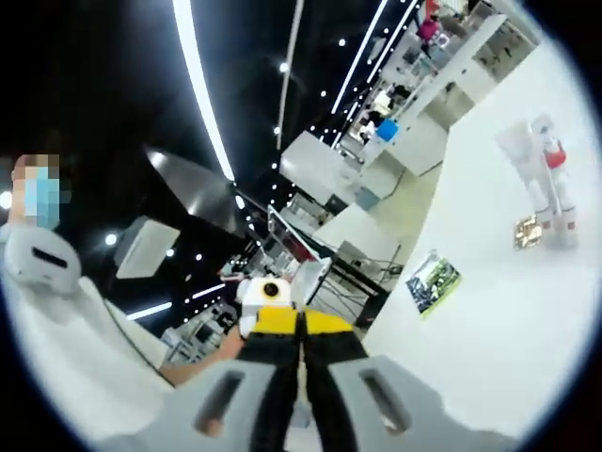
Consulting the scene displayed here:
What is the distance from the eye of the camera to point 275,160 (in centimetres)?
474.0

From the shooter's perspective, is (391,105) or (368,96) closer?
(391,105)

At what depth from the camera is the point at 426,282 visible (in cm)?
37.7

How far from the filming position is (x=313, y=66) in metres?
3.007

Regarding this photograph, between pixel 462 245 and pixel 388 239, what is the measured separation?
71.54 inches

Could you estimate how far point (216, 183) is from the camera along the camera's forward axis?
49.7 cm

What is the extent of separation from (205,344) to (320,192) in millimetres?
5003

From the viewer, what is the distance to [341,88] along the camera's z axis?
14.382 ft

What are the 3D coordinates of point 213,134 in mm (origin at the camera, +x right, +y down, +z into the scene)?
(-1064, -1063, 2006)

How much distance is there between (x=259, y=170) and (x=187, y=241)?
2.278m

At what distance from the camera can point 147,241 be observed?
1.984m

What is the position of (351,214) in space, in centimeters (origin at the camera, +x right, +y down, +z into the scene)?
(51.5, -9.7, 203.0)

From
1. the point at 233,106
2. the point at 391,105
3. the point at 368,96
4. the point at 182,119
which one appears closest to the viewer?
the point at 182,119

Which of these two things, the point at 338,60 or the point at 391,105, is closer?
the point at 338,60

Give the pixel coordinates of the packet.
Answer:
(527, 233)

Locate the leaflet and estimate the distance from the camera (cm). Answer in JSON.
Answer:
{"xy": [430, 282], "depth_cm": 36.1}

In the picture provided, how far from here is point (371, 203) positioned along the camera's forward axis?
4125 millimetres

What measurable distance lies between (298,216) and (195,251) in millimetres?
2685

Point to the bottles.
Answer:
(538, 180)

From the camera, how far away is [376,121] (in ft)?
12.902
